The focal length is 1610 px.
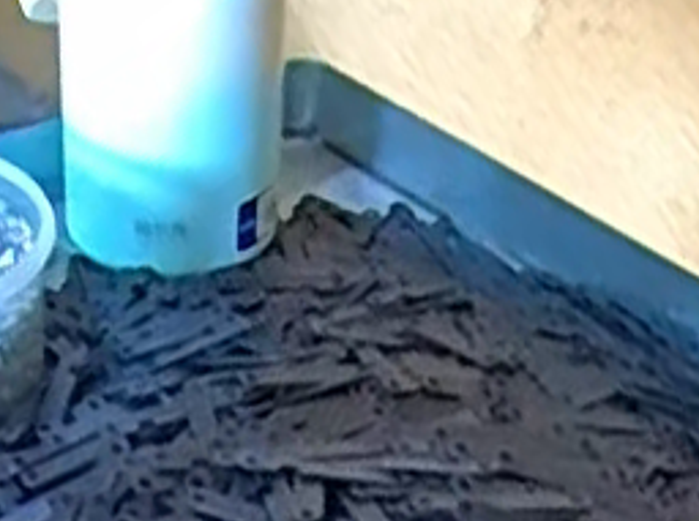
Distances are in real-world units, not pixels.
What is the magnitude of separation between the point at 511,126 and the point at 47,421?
4.113 feet

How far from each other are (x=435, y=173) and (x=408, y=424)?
23.0 centimetres

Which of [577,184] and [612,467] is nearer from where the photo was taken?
[612,467]

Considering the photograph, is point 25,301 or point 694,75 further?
point 694,75

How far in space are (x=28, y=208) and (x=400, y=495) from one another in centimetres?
20.5

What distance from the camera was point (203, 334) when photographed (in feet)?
1.970

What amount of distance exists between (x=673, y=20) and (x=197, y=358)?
1.099 m

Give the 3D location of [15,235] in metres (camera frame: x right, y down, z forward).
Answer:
(-0.126, -0.009, 0.598)

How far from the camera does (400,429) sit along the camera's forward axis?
0.524 meters

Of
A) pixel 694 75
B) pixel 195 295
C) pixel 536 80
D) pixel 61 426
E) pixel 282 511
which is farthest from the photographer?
pixel 536 80

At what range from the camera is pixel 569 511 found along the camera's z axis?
0.485m

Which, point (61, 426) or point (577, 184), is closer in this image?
point (61, 426)

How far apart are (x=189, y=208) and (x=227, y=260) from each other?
0.114ft

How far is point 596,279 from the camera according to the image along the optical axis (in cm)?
66.0

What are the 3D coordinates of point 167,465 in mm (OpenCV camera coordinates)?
(-57, 64, 503)

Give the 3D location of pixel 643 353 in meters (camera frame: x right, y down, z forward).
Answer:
(0.108, 0.034, 0.610)

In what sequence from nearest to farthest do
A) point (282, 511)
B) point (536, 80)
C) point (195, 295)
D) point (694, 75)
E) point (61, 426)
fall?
point (282, 511)
point (61, 426)
point (195, 295)
point (694, 75)
point (536, 80)

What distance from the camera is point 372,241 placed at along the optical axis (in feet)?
2.271

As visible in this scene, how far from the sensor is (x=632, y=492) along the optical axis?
1.664ft

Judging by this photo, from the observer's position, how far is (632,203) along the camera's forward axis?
165.5 centimetres

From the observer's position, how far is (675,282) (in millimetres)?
645

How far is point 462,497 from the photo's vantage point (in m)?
0.480

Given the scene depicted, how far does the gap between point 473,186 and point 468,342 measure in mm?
135
